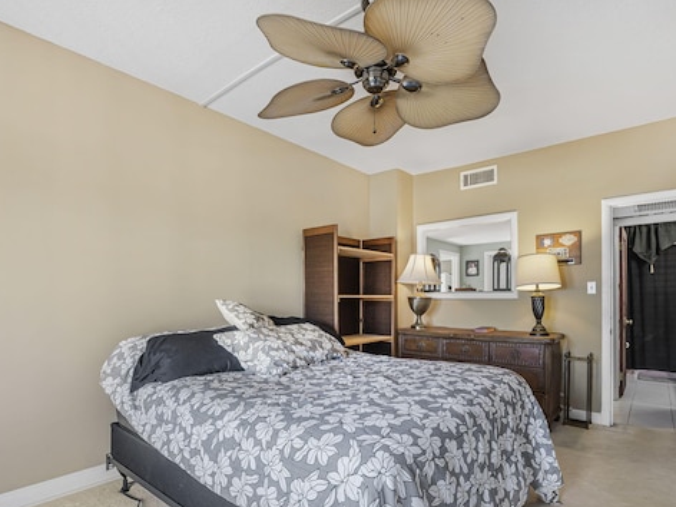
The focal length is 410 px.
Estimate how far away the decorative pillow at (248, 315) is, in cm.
278.1
